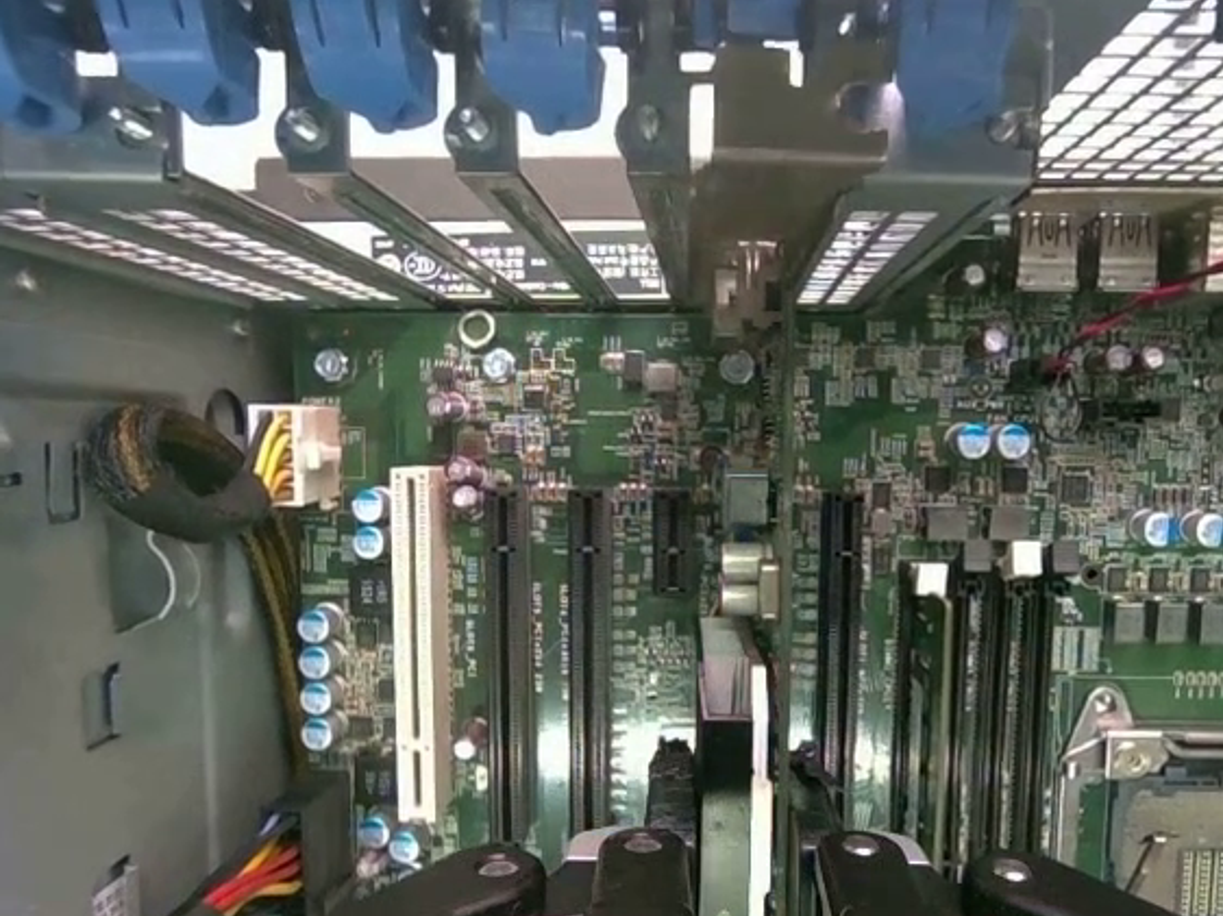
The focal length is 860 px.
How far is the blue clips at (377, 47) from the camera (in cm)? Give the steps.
Actual span ≈ 1.3 cm
Endpoints: (302, 63), (426, 38)
Span in the image = sqrt((426 - 302)^2 + (63 - 38)^2) = 126 px
Distance from the camera = focal length * actual span / span in the image = 860 * 1.3 / 126 = 8.9 cm
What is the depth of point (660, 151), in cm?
10.1
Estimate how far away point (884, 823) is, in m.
0.216
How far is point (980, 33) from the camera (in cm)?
8.4
